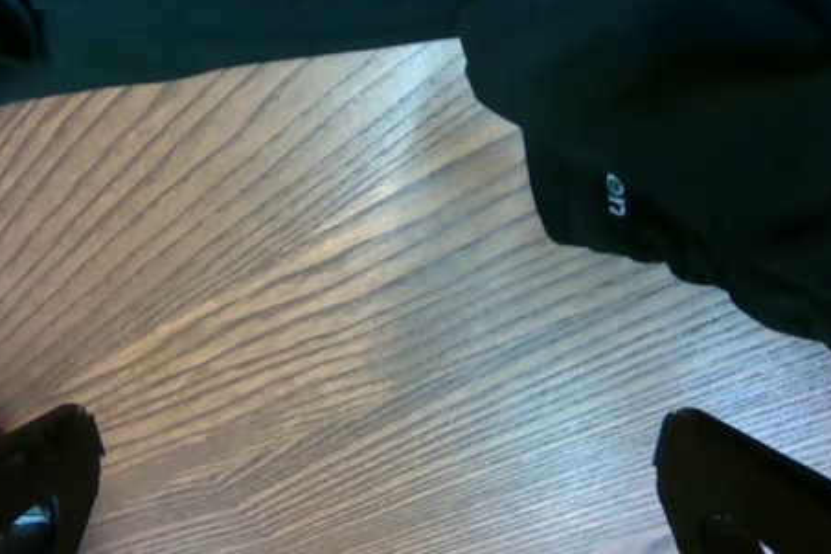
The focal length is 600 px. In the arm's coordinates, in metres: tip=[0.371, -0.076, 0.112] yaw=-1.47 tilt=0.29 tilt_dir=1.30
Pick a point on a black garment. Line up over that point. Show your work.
Black garment: pixel (716, 35)
Where the gripper would land: (474, 213)
Offset right in the image ≈ 0.057 m
Offset up in the image ≈ 0.060 m
Image right, in the arm's axes = (cos(yaw), sin(yaw)) = (cos(-1.47), sin(-1.47)) = (0.101, -0.995)
Image up, in the arm's axes = (-sin(yaw), cos(yaw)) = (0.995, 0.101)
Move = offset right × image right + offset up × image up = 0.057 × (0.101, -0.995) + 0.060 × (0.995, 0.101) = (0.065, -0.051) m
New position = tip + move = (0.371, -0.076) + (0.065, -0.051) = (0.436, -0.127) m
Length of the move = √(0.065² + (-0.051)²) = 0.083 m
Lined up before moving (within 0.02 m)? 0.083 ≥ 0.02, so no
